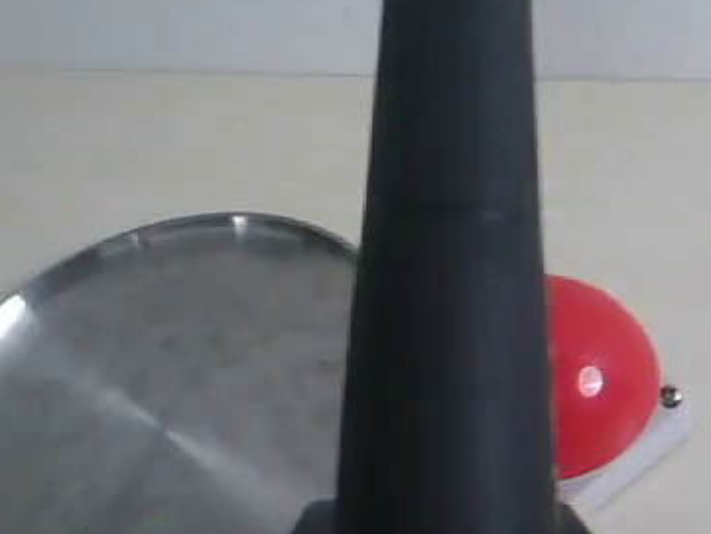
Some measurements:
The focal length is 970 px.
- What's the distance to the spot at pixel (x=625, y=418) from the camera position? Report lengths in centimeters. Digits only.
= 35.4
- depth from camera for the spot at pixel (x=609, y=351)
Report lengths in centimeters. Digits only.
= 35.7
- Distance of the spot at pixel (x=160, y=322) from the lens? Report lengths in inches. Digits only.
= 20.5
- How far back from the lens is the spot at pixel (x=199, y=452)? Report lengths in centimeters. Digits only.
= 45.7
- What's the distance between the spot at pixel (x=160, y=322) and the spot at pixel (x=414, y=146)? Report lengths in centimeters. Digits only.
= 43.7
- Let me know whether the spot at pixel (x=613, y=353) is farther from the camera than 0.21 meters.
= yes
